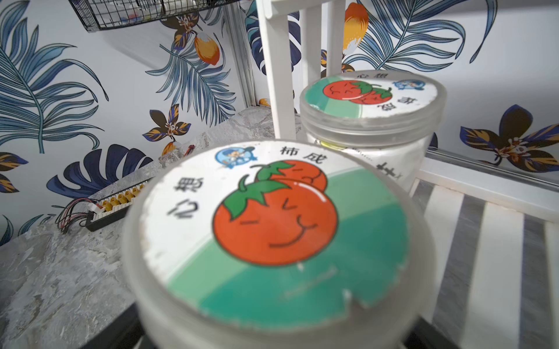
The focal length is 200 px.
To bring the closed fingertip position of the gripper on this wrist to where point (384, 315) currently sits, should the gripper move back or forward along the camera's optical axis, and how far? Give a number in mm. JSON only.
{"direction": "back", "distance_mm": 46}

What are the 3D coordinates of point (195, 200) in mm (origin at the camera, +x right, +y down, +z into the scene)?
(-28, 10, 73)

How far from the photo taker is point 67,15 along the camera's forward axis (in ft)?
1.251

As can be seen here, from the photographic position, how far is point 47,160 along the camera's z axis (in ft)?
1.402

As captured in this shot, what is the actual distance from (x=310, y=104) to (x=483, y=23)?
387 millimetres

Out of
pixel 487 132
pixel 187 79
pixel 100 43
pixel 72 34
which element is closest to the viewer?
pixel 487 132

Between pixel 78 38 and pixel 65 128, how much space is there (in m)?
0.180

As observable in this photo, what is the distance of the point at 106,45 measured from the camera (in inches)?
17.03

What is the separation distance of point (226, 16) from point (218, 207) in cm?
68.2

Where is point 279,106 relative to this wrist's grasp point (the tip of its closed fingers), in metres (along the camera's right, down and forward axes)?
(0.006, -0.094, 0.047)

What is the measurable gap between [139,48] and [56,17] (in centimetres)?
13.6

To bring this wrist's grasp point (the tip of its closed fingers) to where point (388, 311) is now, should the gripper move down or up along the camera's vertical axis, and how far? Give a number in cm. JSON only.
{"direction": "up", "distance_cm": 1.7}

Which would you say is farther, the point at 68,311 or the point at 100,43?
the point at 100,43

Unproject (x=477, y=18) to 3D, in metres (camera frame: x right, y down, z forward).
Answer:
(0.321, -0.219, 0.302)

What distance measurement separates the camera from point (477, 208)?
5.92 inches

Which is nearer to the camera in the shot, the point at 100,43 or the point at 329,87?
the point at 329,87

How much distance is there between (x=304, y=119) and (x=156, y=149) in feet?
1.891

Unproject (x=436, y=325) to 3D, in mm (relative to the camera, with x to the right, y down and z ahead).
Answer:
(90, 78, 106)

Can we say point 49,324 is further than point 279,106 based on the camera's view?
Yes

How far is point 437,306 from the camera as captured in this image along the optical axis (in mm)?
112

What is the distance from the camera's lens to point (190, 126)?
0.627 metres

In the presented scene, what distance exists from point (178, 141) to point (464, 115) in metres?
0.699

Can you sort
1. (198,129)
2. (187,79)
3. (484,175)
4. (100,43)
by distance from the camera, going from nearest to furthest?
(484,175)
(100,43)
(187,79)
(198,129)

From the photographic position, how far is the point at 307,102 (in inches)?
5.11

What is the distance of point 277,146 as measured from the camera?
0.319ft

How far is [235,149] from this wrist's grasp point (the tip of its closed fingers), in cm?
6.3

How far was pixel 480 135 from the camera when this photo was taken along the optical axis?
14.23 inches
